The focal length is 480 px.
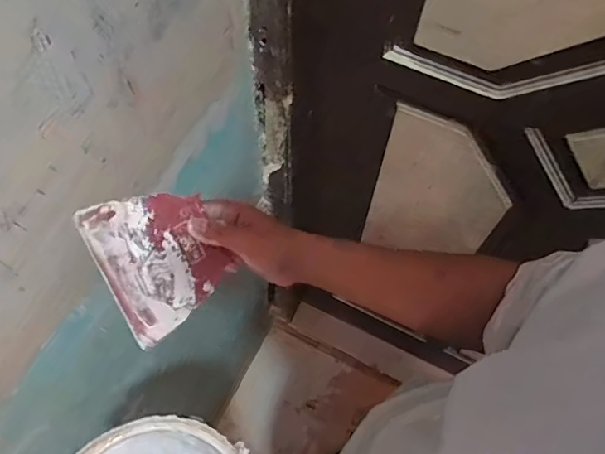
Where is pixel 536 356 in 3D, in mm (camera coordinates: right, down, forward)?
(140, 78, 290)

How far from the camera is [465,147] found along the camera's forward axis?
0.68m

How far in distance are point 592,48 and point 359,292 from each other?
0.35 metres

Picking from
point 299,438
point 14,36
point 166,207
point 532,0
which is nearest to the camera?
point 14,36

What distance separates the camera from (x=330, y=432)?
4.438 feet

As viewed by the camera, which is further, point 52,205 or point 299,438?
point 299,438

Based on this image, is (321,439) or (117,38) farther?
(321,439)

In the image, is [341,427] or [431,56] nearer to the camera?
[431,56]

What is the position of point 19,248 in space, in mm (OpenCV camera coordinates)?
(-221, 17, 379)

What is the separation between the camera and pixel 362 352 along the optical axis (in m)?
1.39

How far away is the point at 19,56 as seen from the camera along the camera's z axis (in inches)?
12.17

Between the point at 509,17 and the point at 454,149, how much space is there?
0.21m

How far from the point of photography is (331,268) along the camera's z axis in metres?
0.48

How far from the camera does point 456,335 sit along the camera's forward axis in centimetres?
47.8

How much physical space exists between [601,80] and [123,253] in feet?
1.68

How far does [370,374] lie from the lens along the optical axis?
1.38m

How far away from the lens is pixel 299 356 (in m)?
1.42

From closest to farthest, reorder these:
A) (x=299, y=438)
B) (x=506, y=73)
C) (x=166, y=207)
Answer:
(x=166, y=207), (x=506, y=73), (x=299, y=438)

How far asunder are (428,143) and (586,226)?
0.25 metres

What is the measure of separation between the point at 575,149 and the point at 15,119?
0.59 metres

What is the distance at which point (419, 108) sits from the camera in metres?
0.66

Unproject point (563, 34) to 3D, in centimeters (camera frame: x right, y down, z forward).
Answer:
(27.1, -20.0, 50.4)

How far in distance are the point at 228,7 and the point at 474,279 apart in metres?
0.37
